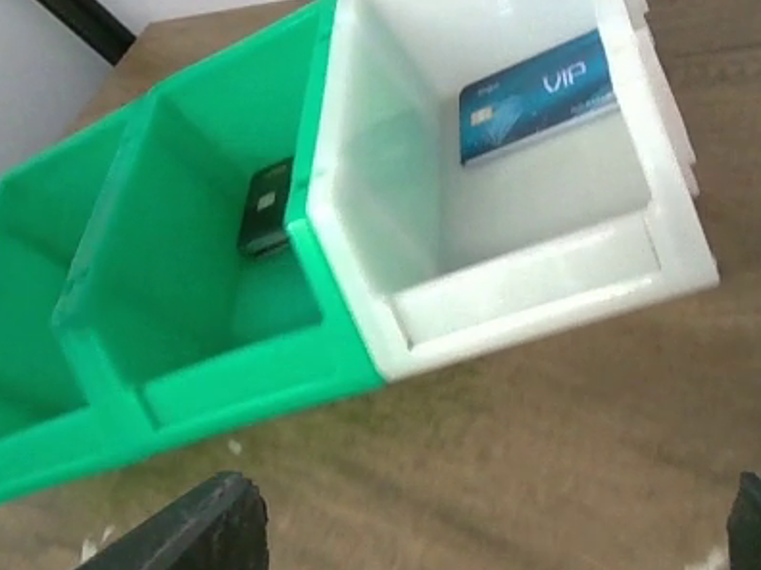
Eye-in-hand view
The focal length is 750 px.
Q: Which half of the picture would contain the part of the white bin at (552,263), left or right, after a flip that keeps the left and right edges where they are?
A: Right
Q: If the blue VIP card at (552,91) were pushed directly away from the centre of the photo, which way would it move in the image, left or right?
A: Right
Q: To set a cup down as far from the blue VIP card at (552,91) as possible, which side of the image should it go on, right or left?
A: Left
